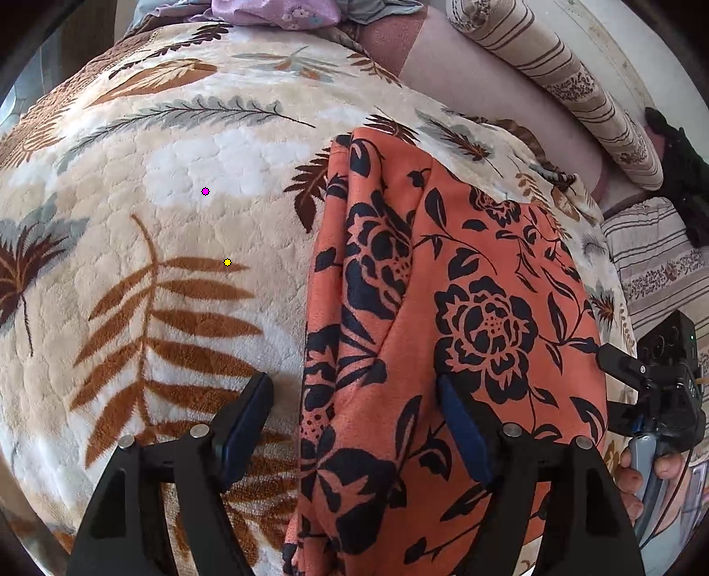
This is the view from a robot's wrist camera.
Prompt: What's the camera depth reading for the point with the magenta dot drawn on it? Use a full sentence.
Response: The point with the magenta dot drawn on it is at a depth of 14.4cm.

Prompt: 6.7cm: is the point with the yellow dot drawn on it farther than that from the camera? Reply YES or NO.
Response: YES

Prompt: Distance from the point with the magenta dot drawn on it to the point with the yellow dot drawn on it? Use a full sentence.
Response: The distance from the point with the yellow dot drawn on it to the point with the magenta dot drawn on it is 5.8cm.

